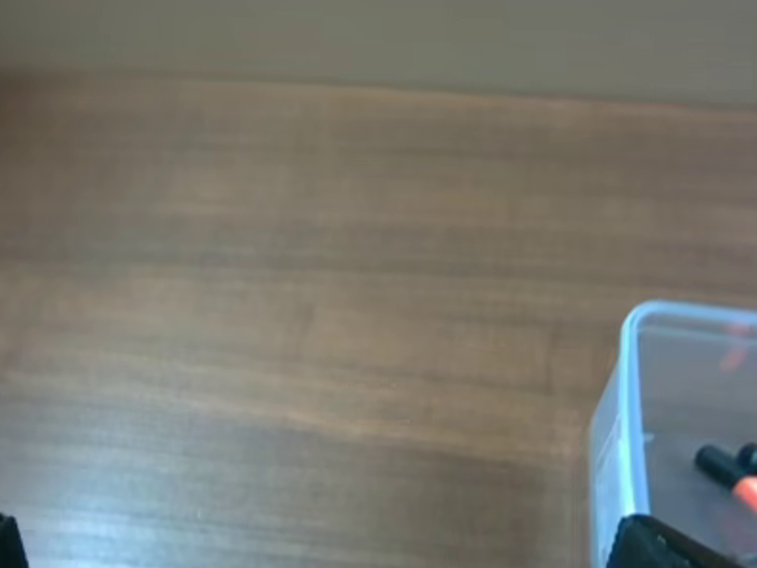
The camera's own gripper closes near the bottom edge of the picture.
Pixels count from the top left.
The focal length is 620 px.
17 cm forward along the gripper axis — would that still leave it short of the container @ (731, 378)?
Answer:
yes
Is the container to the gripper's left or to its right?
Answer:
right
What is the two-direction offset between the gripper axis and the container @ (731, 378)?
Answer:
22.6 cm right, 10.3 cm down
